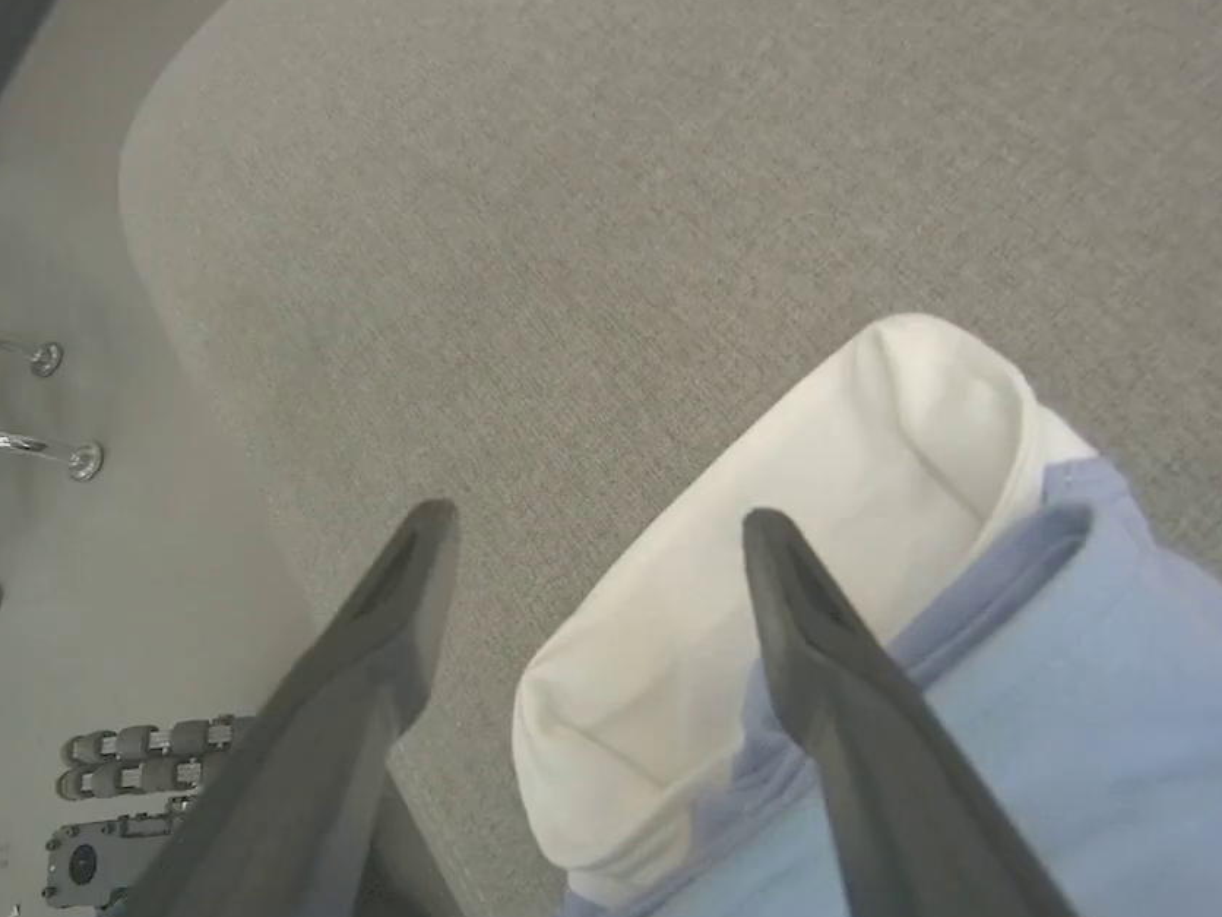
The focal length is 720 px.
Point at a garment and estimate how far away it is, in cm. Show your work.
Pixel: (899, 449)
Edges: (533, 826), (1003, 357)
Size in the image = √((1003 - 533)² + (826 - 357)²) = 664 px
Real size ≈ 16.1 cm
Depth = focal length · real size / size in the image = 720 · 16.1 / 664 = 17.5 cm
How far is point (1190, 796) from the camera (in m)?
0.14
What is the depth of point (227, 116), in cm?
34.4
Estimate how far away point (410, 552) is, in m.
0.09
